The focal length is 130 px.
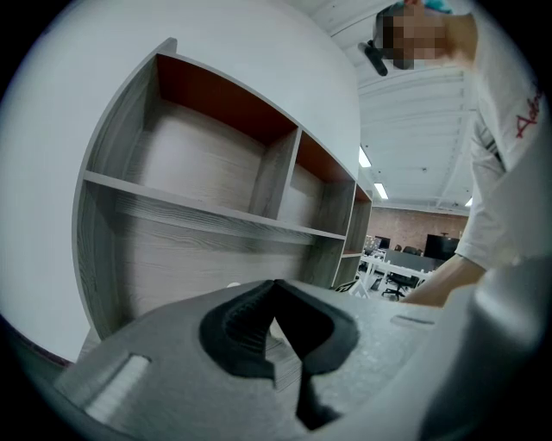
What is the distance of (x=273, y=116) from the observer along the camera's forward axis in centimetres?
21.6

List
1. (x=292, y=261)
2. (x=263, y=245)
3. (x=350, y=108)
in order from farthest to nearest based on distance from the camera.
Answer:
(x=350, y=108), (x=292, y=261), (x=263, y=245)

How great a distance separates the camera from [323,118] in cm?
44.8

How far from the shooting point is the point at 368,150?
202.1 cm

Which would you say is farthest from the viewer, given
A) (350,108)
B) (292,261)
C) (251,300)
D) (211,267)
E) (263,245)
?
(350,108)

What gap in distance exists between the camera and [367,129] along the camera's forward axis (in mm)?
1568

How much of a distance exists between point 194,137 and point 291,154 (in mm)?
212

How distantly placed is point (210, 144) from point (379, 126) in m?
2.403

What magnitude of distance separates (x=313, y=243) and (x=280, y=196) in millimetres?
329

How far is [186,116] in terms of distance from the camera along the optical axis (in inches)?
8.02

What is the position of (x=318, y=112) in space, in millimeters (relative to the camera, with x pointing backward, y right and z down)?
(-427, 171, -438)

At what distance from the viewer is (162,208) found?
0.207 m

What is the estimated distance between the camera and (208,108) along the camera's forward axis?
0.207 meters

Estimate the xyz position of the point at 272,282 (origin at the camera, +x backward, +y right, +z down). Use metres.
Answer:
(-0.103, -0.004, 0.053)

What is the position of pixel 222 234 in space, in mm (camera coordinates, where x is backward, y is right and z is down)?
(-294, -127, 35)

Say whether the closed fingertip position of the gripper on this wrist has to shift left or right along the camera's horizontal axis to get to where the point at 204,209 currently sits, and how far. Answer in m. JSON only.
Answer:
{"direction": "left", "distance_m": 0.102}

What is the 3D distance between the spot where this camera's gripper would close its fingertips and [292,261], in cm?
36.7

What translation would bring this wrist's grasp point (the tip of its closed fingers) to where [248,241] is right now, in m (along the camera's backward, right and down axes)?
(-0.229, -0.082, 0.004)

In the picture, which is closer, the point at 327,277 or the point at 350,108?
the point at 327,277

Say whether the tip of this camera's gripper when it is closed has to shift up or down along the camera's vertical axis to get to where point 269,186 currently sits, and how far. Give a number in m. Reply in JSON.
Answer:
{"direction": "up", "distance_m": 0.126}

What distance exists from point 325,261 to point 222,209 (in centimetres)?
41.9

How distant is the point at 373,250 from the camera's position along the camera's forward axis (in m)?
2.141

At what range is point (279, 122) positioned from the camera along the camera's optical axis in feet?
0.756

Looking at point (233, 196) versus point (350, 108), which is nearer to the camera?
point (233, 196)

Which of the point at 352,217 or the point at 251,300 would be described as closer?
the point at 251,300

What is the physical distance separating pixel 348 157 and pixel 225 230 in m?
0.705

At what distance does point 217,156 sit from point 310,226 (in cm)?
38.6
